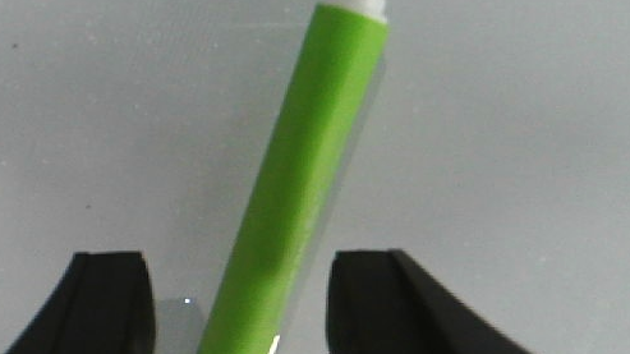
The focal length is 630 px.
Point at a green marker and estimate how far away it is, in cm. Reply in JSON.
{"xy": [346, 33], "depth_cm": 12.5}
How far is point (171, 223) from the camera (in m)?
0.151
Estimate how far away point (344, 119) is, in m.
0.131
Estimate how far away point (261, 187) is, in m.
0.134
